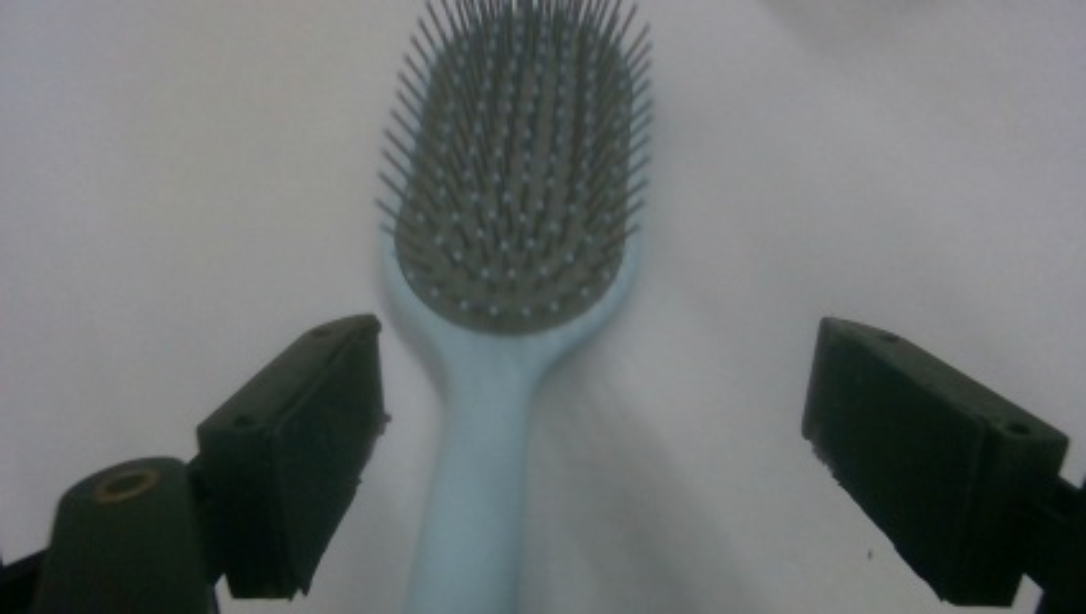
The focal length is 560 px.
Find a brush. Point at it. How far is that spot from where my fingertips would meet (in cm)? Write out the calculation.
Where the fingertips would meet: pixel (586, 339), depth ≈ 11.2 cm
Brush: pixel (495, 313), depth ≈ 15.1 cm
Forward = object depth - fingertip depth = 15.1 - 11.2 = 3.9 cm
Right of the fingertips ≈ -2.1 cm
Down from the fingertips ≈ -0.5 cm
Straight-line distance = √(forward² + right² + down²) = √(3.9² + (-2.1)² + (-0.5)²) = 4.5 cm
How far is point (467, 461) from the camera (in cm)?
14.4
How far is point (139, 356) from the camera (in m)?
0.157
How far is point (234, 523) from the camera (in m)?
0.064
